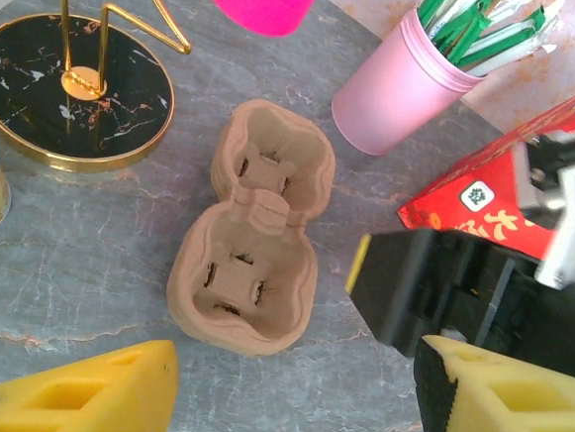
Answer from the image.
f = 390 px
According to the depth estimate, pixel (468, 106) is 667 millimetres from the camera.
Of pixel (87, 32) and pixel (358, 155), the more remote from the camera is pixel (358, 155).
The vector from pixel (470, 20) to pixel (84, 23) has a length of 354 millimetres.
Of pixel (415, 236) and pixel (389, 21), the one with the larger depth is pixel (389, 21).
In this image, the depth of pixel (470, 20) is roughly 342 millimetres.
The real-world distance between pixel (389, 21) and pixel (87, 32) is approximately 452 millimetres.
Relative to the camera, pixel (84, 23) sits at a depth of 361 millimetres.
